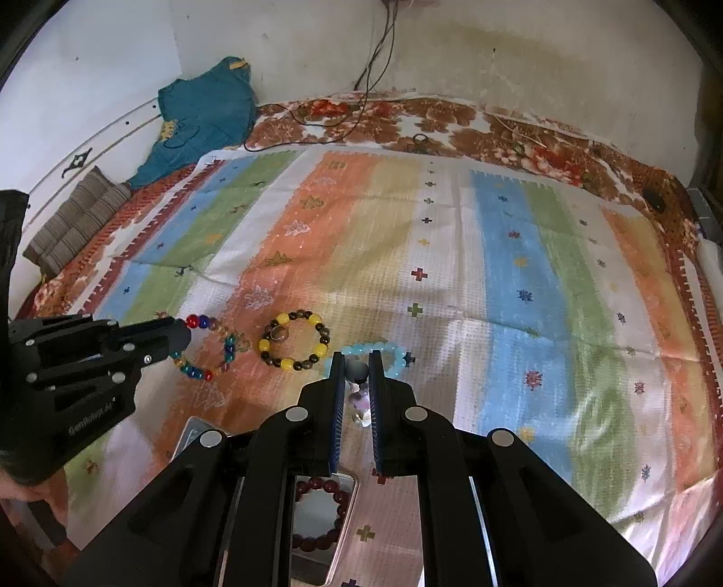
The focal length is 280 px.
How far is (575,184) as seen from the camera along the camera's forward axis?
0.494 m

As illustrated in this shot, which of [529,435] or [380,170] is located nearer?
[529,435]

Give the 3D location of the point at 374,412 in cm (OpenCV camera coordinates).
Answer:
(0.4, 3.7, 8.3)

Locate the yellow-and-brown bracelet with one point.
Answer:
(294,334)

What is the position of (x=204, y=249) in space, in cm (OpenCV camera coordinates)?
(-24.8, -7.3, 38.8)

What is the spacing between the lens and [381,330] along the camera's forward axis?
0.290m

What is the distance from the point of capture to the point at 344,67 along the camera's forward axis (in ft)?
2.198

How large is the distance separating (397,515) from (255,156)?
2.417 feet

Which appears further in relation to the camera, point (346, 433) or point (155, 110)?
point (155, 110)

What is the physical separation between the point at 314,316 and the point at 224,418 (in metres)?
0.149

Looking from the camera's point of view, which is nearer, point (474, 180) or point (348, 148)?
point (474, 180)

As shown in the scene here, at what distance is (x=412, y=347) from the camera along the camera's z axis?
27.5 centimetres

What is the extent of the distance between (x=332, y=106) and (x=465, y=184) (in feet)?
1.809

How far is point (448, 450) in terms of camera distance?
0.201 ft

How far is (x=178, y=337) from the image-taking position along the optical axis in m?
0.142

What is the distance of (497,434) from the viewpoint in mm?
64

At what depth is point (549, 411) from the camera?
0.709ft

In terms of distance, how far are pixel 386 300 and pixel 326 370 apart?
101 mm
